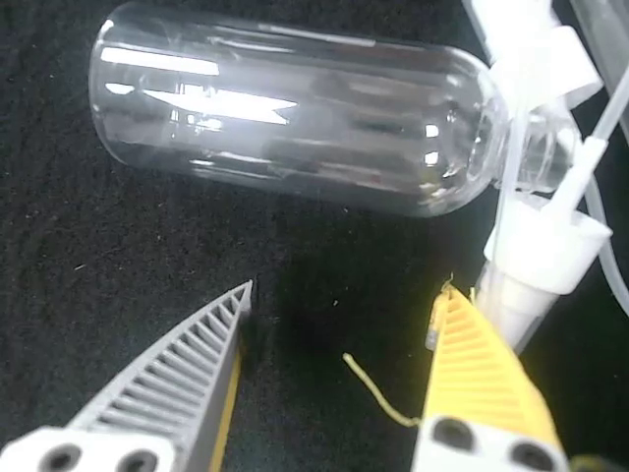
> Please tell me the depth of pixel column 586, row 301 as seen from the camera.
124 millimeters.
> Check the photo: how much farther is pixel column 38, row 351 than the thin dip tube near column 504, row 206?
43 millimeters.
> Which is farther from the spot the photo was taken from, pixel column 400, row 245 or pixel column 205, row 36?
Pixel column 400, row 245.
> Give an estimate of the distance between the thin dip tube near column 504, row 206 and pixel column 38, row 351.
150 millimeters.
